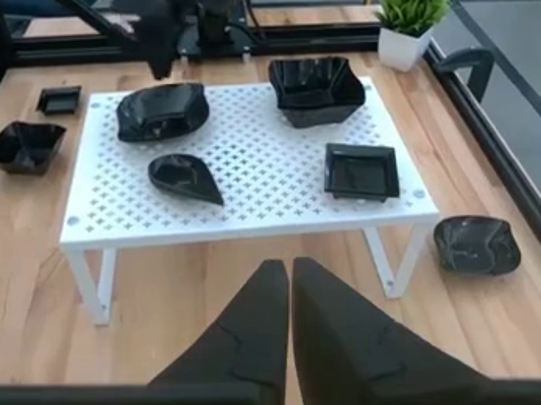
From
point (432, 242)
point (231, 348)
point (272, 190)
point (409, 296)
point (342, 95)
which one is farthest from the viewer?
point (432, 242)

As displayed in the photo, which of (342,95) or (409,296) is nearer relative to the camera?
(342,95)

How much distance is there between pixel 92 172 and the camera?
1.493 ft

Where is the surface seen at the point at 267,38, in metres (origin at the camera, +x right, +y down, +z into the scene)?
(-0.007, -0.294, 0.896)

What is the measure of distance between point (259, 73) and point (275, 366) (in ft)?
2.629

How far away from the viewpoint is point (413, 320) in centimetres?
51.6

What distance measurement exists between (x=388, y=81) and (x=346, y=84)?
1.184 feet

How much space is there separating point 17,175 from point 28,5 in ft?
1.938

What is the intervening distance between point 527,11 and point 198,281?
3103mm

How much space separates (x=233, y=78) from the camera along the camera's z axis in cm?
82.0

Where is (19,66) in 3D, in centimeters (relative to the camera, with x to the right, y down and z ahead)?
(-43.0, -23.3, 83.2)

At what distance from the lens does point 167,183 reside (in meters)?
0.422

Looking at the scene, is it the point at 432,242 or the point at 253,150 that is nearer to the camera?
the point at 253,150

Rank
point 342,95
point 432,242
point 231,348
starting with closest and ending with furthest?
1. point 231,348
2. point 342,95
3. point 432,242

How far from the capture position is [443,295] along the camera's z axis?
539mm

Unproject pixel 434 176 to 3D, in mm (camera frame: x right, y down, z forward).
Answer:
(212, -34, 668)

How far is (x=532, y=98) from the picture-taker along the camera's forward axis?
7.590ft

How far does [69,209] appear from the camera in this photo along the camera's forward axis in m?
0.422

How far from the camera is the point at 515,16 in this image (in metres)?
2.895

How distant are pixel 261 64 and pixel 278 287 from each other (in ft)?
2.643

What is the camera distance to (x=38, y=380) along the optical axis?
453mm

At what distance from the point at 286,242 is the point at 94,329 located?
22.7cm

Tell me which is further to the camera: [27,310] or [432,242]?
[432,242]
